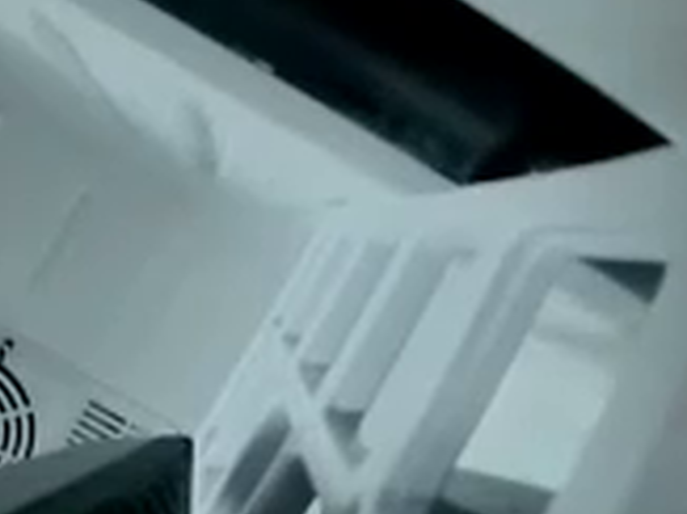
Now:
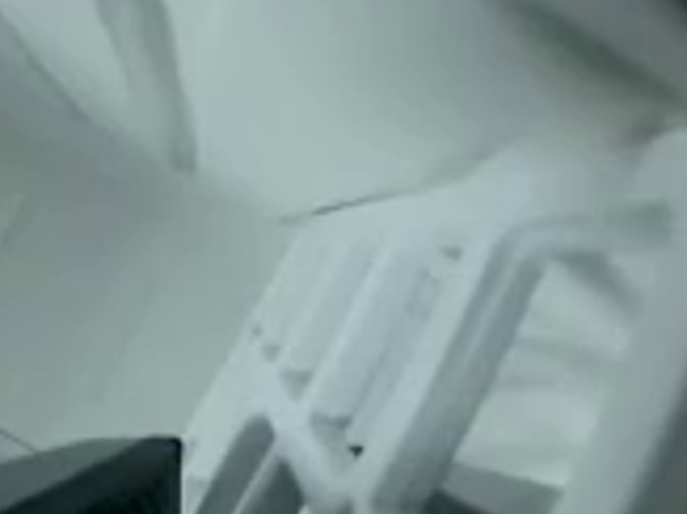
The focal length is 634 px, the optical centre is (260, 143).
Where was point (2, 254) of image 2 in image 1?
[68, 231]
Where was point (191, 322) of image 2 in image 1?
[209, 282]
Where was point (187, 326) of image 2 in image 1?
[206, 285]
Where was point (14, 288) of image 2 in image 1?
[78, 256]
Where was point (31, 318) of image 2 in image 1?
[90, 278]
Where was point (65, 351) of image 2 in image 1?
[115, 303]
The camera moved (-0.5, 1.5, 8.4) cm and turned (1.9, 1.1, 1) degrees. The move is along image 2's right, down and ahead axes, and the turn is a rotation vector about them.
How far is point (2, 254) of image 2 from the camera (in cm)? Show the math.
Match in image 1: (68, 231)
Lens distortion: too large to triangulate
Estimated depth ≈ 23.6 cm
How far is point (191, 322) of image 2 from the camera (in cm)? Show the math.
Match in image 1: (209, 282)
Lens distortion: small
With the camera's turn undone = (209, 282) rotated by (-1.9, -1.1, -1) degrees = (199, 305)
Parallax in y = 305 - 322 = -17 px
Pixels from centre = 305 - 143 = 162 px
Depth = (focal length × move down - pixels from centre × move ahead) / parallax = (634 × 1.5 - 162 × 8.4) / (-17) = (951 - 1360.8) / (-17) = -409.8 / (-17) = 24.1 cm
